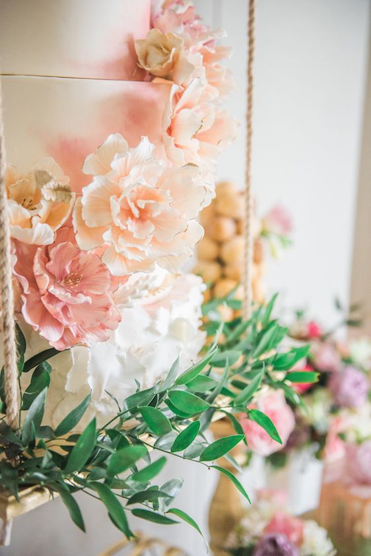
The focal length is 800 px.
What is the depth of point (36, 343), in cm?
65.2
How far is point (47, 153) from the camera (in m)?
0.65
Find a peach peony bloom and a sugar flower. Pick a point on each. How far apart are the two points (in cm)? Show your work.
Peach peony bloom: at (138, 208), depth ≈ 63.0 cm
Sugar flower: at (129, 350), depth ≈ 67.2 cm
Gap across the image ≈ 11.6 cm
Depth gap = 67.2 - 63.0 = 4.2 cm
Total distance = √(gap across the image² + depth gap²) = √(11.6² + 4.2²) = 12.3 cm
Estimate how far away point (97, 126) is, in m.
0.66
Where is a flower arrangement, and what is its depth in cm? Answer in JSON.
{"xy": [329, 389], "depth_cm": 125.2}
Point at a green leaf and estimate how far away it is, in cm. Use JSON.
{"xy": [82, 448], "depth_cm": 58.3}
